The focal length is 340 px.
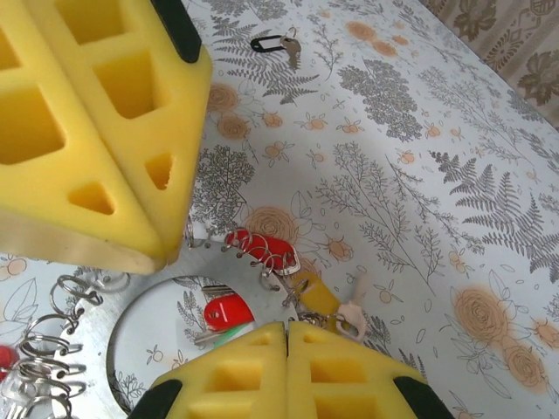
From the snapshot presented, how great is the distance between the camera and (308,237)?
10.36 inches

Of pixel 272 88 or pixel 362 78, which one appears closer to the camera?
pixel 272 88

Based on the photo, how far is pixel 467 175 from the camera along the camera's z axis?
33.8 cm

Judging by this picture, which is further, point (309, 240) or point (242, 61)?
point (242, 61)

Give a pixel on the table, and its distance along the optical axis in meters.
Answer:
[419,175], 0.324 meters

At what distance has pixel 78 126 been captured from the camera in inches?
2.07

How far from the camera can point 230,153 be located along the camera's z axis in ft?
0.957

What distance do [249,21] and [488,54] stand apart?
352 millimetres

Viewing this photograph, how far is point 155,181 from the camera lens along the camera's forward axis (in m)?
0.061

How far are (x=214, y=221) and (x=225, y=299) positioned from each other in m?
0.062

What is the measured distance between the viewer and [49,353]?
0.621 feet

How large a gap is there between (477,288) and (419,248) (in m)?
0.054

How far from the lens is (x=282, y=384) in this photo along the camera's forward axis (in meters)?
0.061

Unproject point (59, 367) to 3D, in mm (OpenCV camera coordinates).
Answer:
(-123, 88, 187)

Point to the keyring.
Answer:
(140, 292)

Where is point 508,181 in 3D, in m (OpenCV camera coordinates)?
(0.232, -0.029, 0.345)

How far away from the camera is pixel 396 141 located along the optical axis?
0.342 meters

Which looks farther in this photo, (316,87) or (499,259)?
(316,87)

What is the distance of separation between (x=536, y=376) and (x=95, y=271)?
1.025ft
